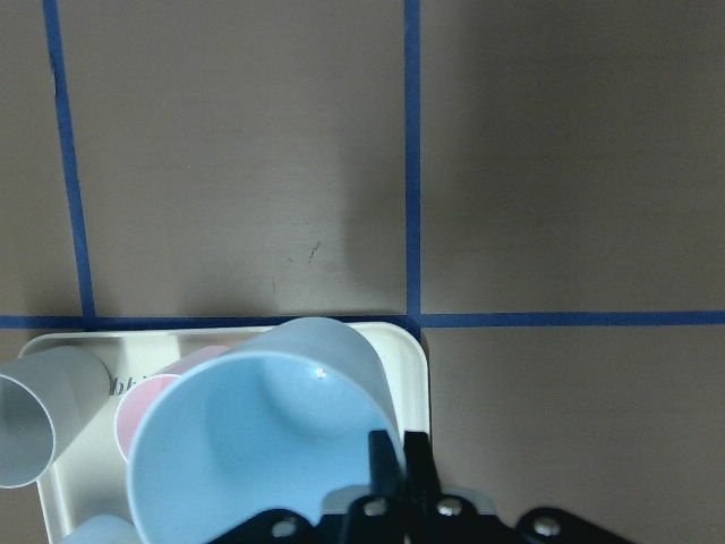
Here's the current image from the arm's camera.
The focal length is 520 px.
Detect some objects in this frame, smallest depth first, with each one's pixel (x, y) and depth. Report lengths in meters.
- pink cup: [131, 408]; 0.318 m
- white cup: [48, 397]; 0.323 m
- white tray: [88, 479]; 0.405 m

